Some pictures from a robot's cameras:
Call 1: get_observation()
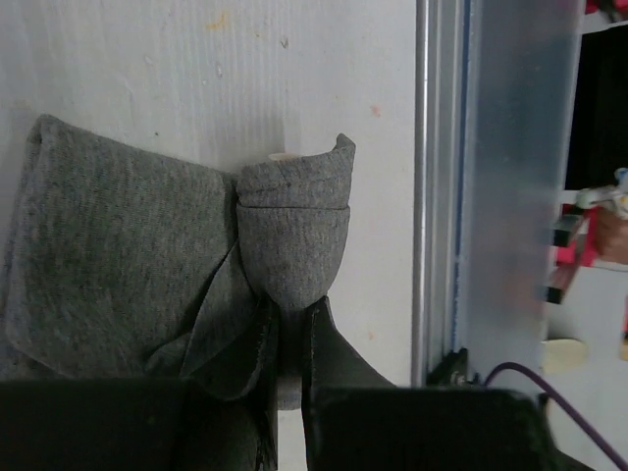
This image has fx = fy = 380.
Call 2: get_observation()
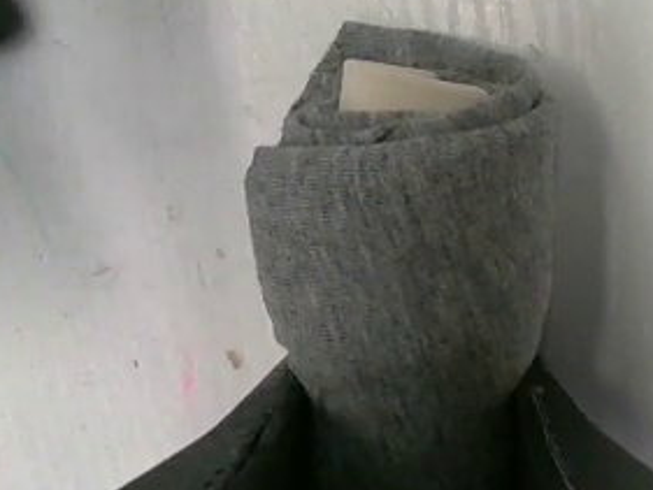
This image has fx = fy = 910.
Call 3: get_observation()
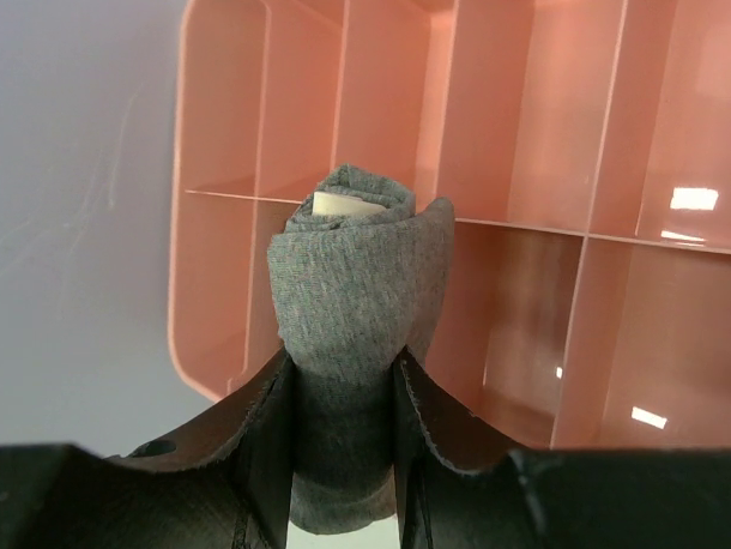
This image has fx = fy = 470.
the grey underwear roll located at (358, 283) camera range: 11.3cm
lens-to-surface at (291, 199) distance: 26.1cm
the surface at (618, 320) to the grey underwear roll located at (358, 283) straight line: 13.6cm
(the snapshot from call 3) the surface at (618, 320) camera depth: 19.3cm
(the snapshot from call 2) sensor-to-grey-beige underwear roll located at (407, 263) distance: 11.2cm
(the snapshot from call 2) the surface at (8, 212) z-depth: 17.5cm
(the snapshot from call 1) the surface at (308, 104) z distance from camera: 16.4cm
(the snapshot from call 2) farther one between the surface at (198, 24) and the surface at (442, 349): The surface at (198, 24)
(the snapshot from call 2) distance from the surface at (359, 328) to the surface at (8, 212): 8.6cm
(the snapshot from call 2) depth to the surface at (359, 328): 11.6cm
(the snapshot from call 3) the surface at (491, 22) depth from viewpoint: 19.1cm
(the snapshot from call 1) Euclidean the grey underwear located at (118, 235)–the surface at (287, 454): 13.9cm
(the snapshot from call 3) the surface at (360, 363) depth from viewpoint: 11.7cm
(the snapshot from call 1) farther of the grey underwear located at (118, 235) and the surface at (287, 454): The surface at (287, 454)
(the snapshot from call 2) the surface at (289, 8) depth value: 14.8cm
